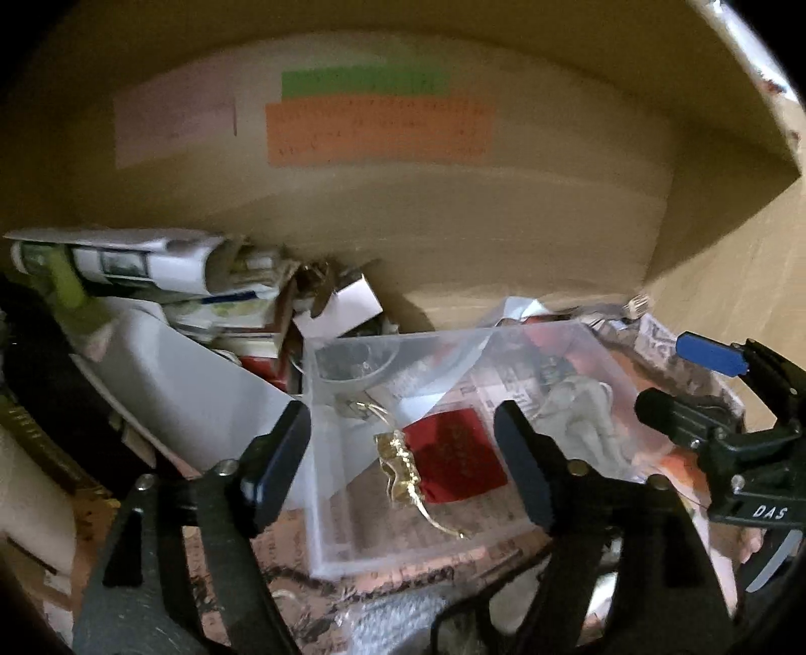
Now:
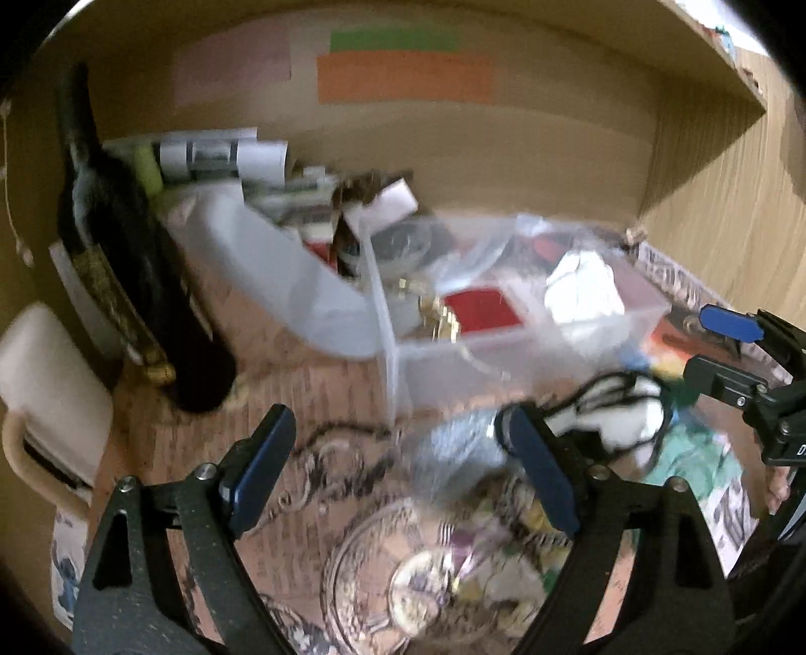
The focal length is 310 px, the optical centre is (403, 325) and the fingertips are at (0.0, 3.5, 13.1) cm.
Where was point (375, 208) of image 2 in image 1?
[330, 312]
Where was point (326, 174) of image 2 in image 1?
[277, 262]
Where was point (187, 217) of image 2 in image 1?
[103, 351]
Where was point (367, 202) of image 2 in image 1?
[320, 306]
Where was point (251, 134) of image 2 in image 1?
[162, 244]
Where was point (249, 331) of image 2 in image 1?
[185, 470]
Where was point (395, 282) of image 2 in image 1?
[354, 401]
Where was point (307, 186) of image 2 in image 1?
[245, 293]
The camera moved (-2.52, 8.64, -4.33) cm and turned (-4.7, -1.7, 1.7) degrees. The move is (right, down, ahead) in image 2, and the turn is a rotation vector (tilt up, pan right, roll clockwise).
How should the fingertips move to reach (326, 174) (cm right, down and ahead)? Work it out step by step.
Match in image 1: (277, 262)
Lens distortion: too large to triangulate
Depth ≈ 28.9 cm
Right of the camera ≈ -8.0 cm
Down from the camera ≈ -15.7 cm
Offset = (right, down, depth) − fingertips = (-8.0, -15.7, 28.9) − (0.0, 3.5, 13.1) = (-8.0, -19.2, 15.8) cm
Is that point where the fingertips would close? no
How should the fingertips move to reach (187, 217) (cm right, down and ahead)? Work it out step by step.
Match in image 1: (103, 351)
Lens distortion: too large to triangulate
Depth ≈ 17.0 cm
Right of the camera ≈ -15.3 cm
Down from the camera ≈ -7.6 cm
Offset = (right, down, depth) − fingertips = (-15.3, -7.6, 17.0) − (0.0, 3.5, 13.1) = (-15.3, -11.1, 3.9) cm
Is that point where the fingertips would close? no
